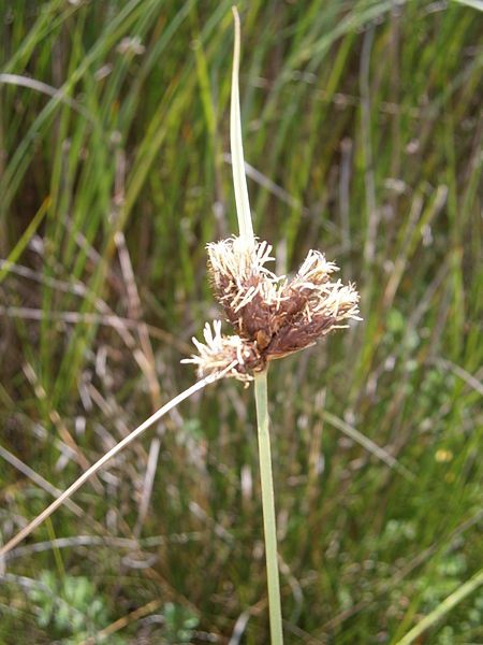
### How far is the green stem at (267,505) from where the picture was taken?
The green stem at (267,505) is at a depth of 9.4 in.

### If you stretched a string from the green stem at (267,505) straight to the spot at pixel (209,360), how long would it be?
A straight line from the green stem at (267,505) to the spot at pixel (209,360) would be 1.0 in long.

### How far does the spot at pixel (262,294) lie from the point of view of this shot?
The spot at pixel (262,294) lies at roughly 9.4 in from the camera.

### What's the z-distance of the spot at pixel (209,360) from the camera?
The range from the camera to the spot at pixel (209,360) is 9.3 in.

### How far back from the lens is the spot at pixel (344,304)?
Seen from the camera, the spot at pixel (344,304) lies at a depth of 9.7 in.

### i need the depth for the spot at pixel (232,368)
The spot at pixel (232,368) sits 9.3 in from the camera.

